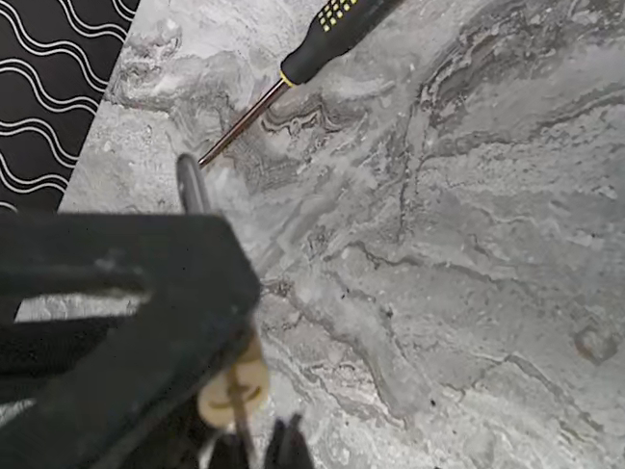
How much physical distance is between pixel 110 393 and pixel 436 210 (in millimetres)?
245

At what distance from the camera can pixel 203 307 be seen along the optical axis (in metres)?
0.092

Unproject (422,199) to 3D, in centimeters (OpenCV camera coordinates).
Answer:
(5.1, -1.8, 31.8)

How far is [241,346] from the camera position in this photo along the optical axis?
3.84 inches

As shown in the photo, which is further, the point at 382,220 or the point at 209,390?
the point at 382,220

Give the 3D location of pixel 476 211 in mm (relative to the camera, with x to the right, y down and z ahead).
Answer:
(71, -12, 298)

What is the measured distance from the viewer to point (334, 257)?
13.56 inches

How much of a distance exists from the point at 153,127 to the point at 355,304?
0.851ft

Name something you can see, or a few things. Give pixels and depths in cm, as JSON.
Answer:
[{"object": "black-and-yellow screwdriver", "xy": [342, 17], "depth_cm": 35.8}, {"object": "thin key", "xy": [244, 431], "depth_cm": 9.7}]

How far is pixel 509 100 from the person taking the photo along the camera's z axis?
0.984 feet

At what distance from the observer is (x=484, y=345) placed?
279 mm

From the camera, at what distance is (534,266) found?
27.4cm

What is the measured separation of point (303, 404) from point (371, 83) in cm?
16.2

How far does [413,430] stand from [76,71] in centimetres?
50.2

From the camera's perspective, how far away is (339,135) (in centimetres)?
36.7

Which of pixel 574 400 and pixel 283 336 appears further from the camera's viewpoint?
pixel 283 336

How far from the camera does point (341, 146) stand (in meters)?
0.363

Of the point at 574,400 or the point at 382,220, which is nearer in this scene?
the point at 574,400
